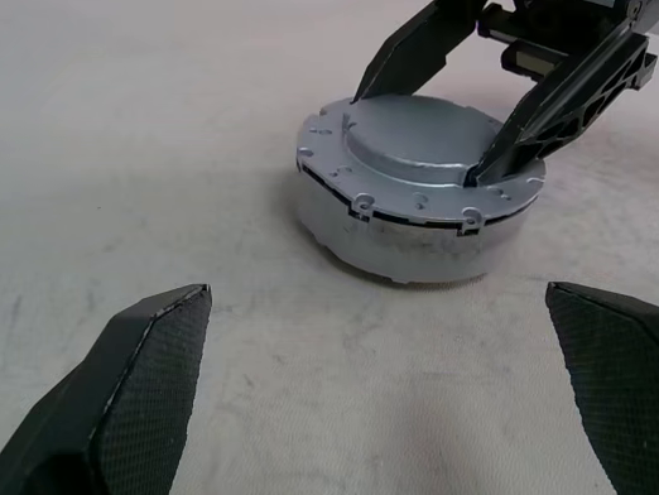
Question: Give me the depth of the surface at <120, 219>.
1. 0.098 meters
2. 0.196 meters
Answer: 2.

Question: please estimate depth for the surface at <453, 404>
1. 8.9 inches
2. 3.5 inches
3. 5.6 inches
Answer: 3.

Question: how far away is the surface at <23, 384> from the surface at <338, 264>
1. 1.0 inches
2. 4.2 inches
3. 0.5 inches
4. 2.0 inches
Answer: 2.

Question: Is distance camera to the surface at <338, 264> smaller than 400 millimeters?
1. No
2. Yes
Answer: 2.

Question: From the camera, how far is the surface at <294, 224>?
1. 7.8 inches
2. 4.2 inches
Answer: 1.

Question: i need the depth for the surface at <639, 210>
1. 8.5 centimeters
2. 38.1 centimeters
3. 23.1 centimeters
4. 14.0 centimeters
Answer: 3.

